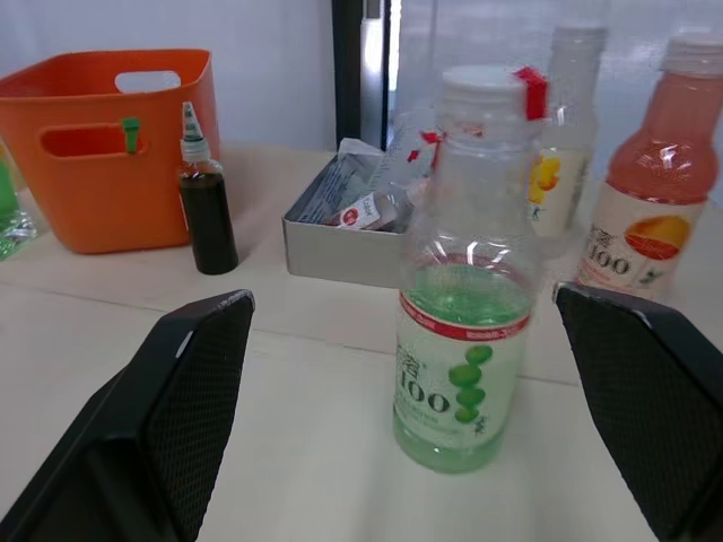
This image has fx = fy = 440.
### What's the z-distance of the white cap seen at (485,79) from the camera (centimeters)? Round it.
15

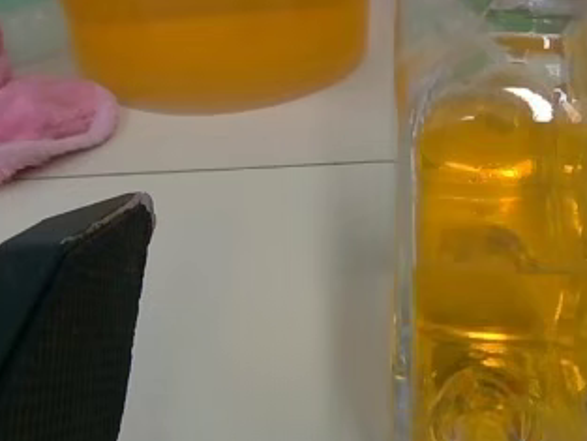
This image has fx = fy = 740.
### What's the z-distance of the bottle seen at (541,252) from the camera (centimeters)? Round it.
13

